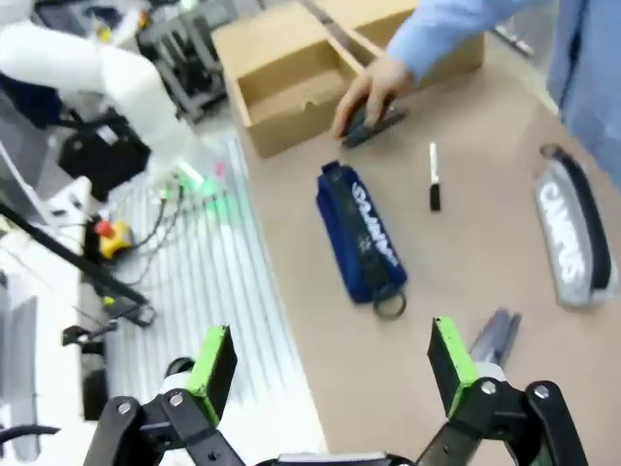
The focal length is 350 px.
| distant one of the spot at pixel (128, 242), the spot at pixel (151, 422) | the spot at pixel (128, 242) |
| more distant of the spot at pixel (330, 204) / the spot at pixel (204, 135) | the spot at pixel (204, 135) |
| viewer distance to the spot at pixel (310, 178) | 0.615m |
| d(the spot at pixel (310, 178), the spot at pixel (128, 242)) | 0.534m |
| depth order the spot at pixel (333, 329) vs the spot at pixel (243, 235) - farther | the spot at pixel (243, 235) |
